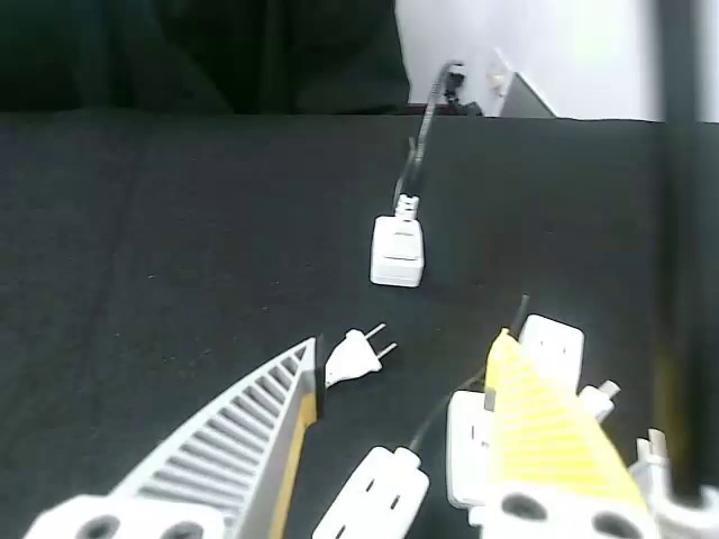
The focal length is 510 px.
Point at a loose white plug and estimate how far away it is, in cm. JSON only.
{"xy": [353, 355], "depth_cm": 26.2}
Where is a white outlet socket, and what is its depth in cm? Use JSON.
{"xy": [376, 506], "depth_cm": 20.6}
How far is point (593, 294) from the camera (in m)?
0.33
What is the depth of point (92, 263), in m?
0.30
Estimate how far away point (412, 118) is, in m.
0.46
